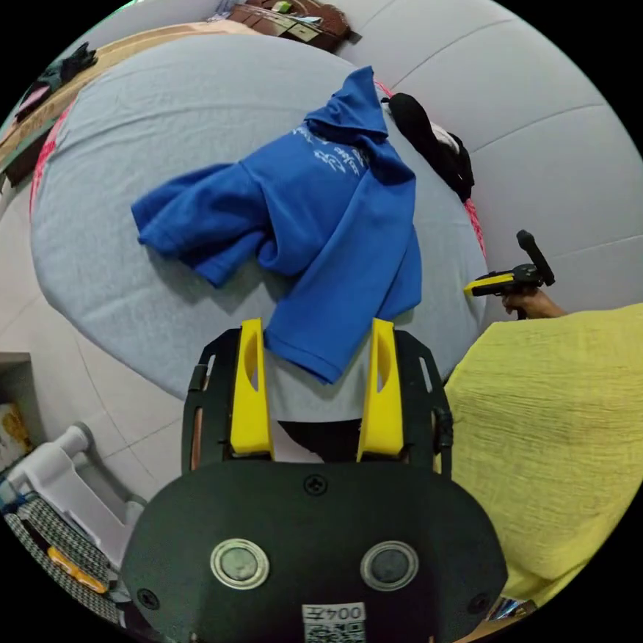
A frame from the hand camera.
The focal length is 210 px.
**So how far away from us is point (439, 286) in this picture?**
approx. 36.6 centimeters

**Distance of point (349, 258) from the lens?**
approx. 21.5 centimeters

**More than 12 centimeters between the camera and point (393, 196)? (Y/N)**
Y

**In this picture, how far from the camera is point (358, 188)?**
approx. 23.1 centimeters

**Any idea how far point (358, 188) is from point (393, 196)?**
approx. 7.1 centimeters

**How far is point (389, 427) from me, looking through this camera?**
approx. 6.7 centimeters

